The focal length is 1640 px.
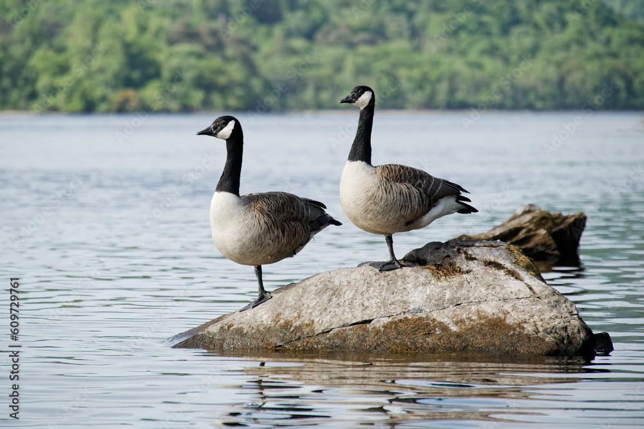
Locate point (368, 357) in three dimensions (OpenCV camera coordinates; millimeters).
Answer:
(546, 1700, 19469)

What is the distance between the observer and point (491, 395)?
16437 mm

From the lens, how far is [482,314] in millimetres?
19547

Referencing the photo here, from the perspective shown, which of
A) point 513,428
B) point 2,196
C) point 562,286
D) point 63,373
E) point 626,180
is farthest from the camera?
point 626,180

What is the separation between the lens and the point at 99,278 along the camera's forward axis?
3106cm

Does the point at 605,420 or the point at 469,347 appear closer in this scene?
the point at 605,420

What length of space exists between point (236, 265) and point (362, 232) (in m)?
9.91

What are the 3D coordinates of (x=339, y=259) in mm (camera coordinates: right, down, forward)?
(374, 944, 34625)

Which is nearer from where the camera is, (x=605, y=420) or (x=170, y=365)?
(x=605, y=420)

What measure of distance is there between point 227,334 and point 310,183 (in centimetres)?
4938

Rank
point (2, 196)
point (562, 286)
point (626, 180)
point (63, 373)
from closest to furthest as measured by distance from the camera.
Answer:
1. point (63, 373)
2. point (562, 286)
3. point (2, 196)
4. point (626, 180)

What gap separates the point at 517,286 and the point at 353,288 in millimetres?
2032

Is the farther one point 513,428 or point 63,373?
point 63,373

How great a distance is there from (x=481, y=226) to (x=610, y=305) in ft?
57.5

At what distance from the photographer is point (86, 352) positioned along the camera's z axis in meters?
20.6

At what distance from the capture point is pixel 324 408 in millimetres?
15852

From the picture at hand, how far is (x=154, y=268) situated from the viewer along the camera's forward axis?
109 ft

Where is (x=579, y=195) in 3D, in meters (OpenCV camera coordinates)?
(9.77, -0.72, 62.16)

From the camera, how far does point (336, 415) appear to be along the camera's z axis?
15437mm

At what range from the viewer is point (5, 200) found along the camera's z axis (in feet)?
190

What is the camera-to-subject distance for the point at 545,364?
1880cm

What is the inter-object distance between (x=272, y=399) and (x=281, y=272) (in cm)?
1554

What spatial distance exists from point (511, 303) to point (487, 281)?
17.7 inches
